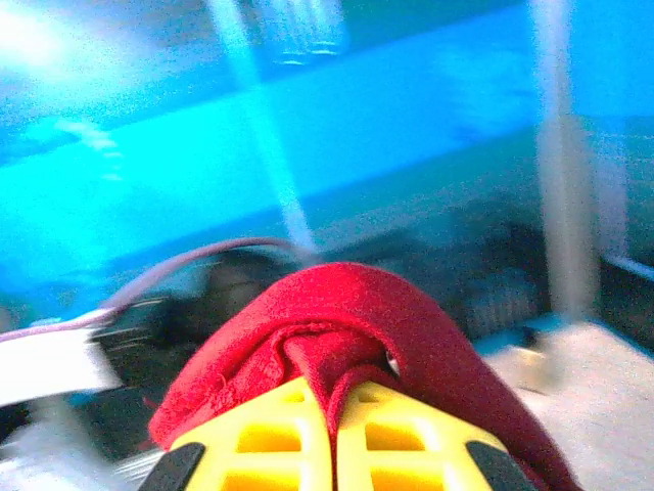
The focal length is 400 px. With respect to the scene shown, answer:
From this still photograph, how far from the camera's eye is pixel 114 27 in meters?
0.564

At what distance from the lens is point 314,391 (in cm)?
8.0

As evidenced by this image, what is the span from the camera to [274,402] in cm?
7.6

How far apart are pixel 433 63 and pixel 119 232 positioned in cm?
58.2

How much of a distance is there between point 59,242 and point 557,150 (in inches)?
34.15

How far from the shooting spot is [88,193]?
0.628m

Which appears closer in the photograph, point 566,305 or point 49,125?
point 49,125

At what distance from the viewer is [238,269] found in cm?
31.4

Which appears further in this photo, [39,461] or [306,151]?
[306,151]

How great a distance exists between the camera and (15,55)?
0.559 m

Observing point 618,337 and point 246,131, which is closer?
point 246,131

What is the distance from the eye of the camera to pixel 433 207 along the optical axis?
2.366 ft

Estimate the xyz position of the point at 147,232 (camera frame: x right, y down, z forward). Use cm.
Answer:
(-30.0, -2.8, 66.1)

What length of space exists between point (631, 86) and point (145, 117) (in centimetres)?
71.6

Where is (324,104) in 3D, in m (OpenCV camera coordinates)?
(-0.007, -0.231, 0.637)

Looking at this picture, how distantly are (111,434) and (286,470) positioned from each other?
887mm

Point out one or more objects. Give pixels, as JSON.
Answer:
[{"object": "shirt", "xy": [347, 307]}]

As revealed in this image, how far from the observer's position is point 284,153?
65.3 cm
